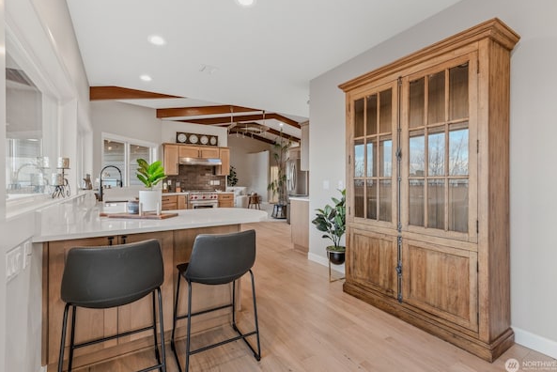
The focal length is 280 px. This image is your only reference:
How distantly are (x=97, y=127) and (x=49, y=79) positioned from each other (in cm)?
333

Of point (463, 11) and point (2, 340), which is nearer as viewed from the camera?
point (2, 340)

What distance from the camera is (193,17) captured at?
8.24 ft

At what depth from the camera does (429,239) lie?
7.28 feet

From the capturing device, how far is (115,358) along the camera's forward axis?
188 cm

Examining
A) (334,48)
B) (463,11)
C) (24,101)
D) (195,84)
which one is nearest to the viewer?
(24,101)

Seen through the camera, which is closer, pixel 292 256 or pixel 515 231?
pixel 515 231

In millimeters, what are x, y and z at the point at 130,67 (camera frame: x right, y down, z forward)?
(-1923, -1539, 3621)

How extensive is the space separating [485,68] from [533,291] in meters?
1.56

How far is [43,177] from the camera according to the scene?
226 centimetres

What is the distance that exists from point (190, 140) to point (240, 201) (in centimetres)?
285

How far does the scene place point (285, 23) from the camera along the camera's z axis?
8.57ft

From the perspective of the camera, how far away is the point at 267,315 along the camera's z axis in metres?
2.50

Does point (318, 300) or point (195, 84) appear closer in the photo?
point (318, 300)

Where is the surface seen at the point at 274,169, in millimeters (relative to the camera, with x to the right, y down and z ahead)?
(-154, -640, 10998)

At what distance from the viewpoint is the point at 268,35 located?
2822mm

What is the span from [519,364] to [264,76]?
3.82 m

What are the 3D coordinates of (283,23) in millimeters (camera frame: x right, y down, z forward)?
(42, -1504, 2598)

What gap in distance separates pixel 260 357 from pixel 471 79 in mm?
2361

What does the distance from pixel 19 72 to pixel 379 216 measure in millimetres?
2945

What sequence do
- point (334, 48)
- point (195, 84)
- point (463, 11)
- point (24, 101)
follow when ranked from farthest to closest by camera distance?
point (195, 84) → point (334, 48) → point (463, 11) → point (24, 101)

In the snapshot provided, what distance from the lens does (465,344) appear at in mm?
1991

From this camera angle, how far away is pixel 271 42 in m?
2.98
